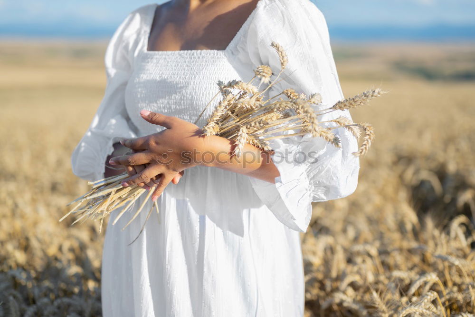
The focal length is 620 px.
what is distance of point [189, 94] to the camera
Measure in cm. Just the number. 117.7
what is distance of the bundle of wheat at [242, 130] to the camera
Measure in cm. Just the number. 102.9
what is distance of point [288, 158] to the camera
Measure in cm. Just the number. 111.3
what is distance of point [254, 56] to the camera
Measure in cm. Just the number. 117.1
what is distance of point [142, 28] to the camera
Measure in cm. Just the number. 137.2
